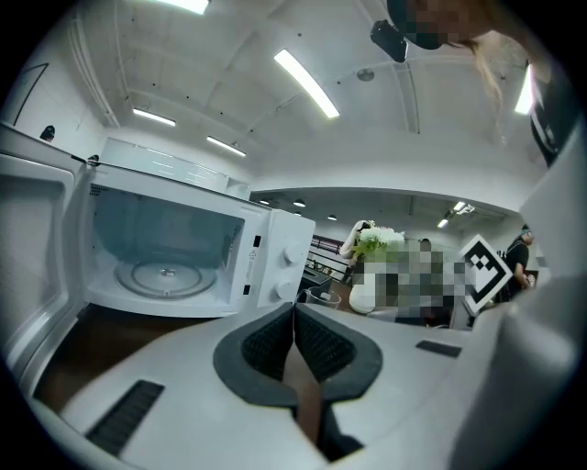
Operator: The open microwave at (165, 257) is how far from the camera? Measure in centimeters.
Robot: It's 32.8 cm away.
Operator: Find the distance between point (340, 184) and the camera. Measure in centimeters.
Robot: Roughly 290.3 cm.
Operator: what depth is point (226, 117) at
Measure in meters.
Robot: About 3.191 m from the camera.
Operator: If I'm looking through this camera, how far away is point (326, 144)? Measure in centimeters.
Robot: About 319.3 cm.
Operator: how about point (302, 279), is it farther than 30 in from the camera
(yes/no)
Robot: no
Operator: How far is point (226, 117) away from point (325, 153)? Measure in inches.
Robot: Somewhere around 124.2 in.
